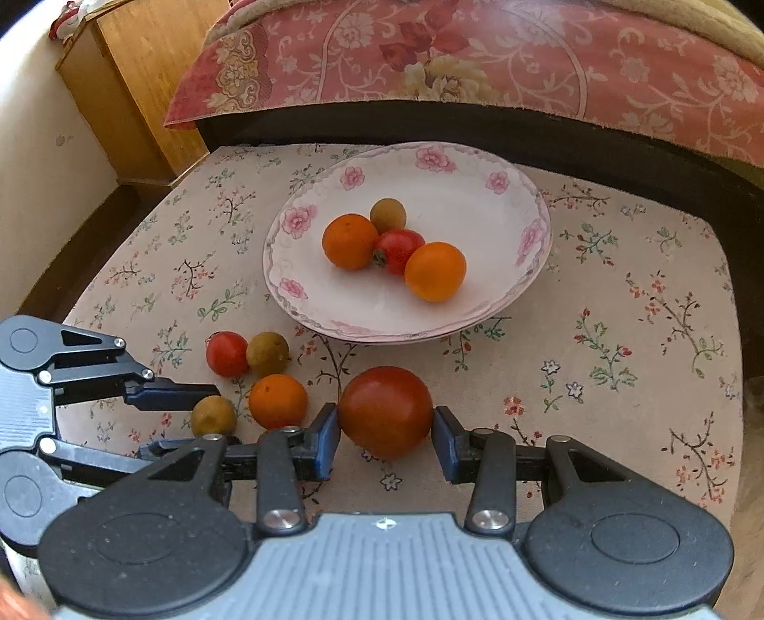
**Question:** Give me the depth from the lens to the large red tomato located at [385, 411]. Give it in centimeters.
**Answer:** 12.8 centimeters.

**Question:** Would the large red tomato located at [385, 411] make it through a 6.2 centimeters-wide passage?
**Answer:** Yes.

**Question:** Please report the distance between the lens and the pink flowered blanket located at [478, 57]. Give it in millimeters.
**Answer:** 213 millimeters.

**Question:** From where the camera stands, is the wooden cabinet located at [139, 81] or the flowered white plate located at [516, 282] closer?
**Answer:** The flowered white plate.

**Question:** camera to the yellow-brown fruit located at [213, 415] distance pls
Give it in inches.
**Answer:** 6.8 inches.

